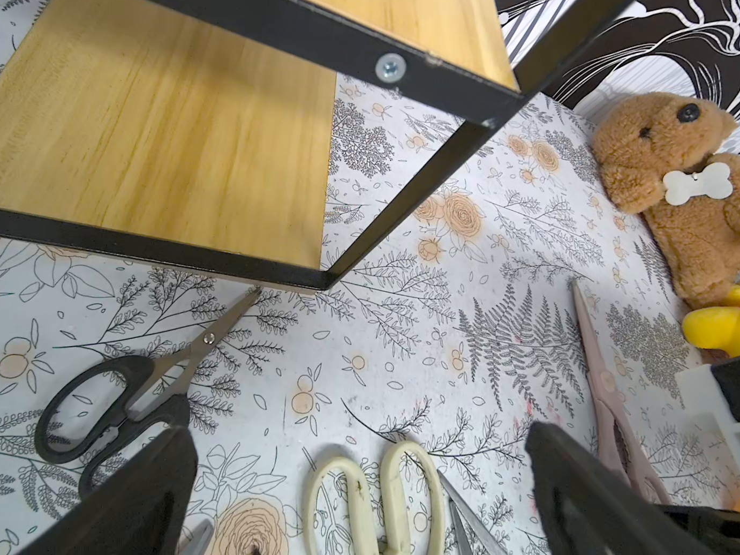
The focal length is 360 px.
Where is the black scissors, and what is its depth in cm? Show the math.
Position in the image: (142, 370)
Opposite edges: (137, 355), (187, 425)
Span in the image = sqrt((187 - 137)**2 + (425 - 355)**2) = 86 px
True span ~ 4.1 cm
Distance = focal length * true span / span in the image = 360 * 4.1 / 86 = 17.2 cm
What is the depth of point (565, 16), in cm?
8.8
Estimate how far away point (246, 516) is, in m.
0.178
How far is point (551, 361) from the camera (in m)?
0.297
